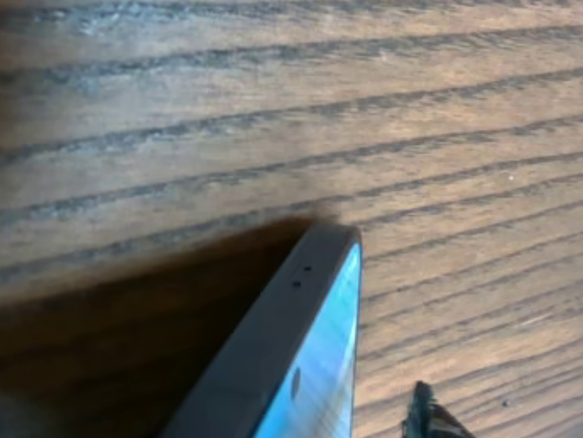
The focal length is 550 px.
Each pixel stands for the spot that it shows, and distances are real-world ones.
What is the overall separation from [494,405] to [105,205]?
12.3 centimetres

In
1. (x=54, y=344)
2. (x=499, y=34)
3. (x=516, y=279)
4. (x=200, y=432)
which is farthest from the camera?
(x=516, y=279)

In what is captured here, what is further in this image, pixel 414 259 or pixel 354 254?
pixel 414 259

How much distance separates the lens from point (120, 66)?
0.070 m

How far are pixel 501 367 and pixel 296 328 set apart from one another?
0.329ft

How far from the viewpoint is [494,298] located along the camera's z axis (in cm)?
13.1

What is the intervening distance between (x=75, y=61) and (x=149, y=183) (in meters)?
0.018

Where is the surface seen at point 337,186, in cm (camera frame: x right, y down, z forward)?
(0.8, -0.5, 9.4)

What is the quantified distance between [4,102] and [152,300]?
3.4 cm

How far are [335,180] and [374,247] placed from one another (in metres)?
0.018

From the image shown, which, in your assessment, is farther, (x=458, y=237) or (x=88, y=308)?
(x=458, y=237)

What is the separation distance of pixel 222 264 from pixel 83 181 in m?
0.025

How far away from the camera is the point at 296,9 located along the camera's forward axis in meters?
0.079

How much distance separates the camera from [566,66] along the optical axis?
11.4 cm

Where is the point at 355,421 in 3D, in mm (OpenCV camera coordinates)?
(14, 45, 119)

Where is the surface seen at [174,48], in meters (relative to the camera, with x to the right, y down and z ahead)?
(-0.015, -0.022, 0.073)

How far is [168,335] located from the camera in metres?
0.087

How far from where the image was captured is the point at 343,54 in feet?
0.282

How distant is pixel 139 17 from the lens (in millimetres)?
69

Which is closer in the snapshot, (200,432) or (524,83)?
(200,432)

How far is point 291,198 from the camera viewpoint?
0.090m

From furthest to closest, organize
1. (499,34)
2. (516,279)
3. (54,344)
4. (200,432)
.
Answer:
1. (516,279)
2. (499,34)
3. (54,344)
4. (200,432)

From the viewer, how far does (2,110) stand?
0.214ft
